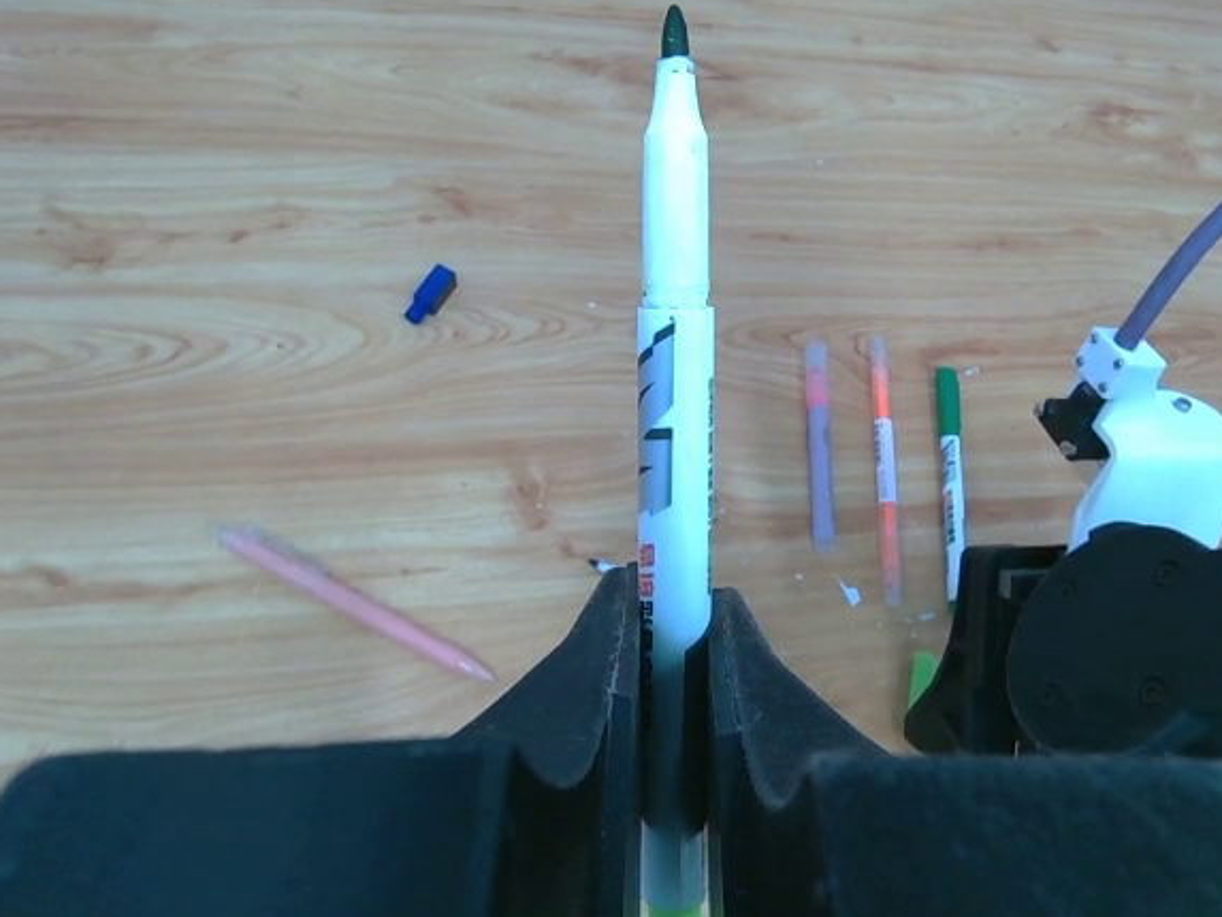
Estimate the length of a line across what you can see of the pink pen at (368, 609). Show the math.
Actual size ≈ 14.2 cm
Endpoints: (225, 529), (492, 679)
Apparent size = √((492 − 225)² + (679 − 529)²) = 306 px
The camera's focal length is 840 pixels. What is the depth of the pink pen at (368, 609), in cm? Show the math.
Distance = focal length × actual size ÷ apparent size = 840 × 14.2 ÷ 306 = 39.0 cm
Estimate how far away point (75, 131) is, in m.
0.438
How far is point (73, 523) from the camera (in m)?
0.372
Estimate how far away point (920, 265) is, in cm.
50.6
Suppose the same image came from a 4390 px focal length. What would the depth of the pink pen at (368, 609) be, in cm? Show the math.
Distance = focal length × actual size ÷ apparent size = 4390 × 14.2 ÷ 306 = 203.7 cm
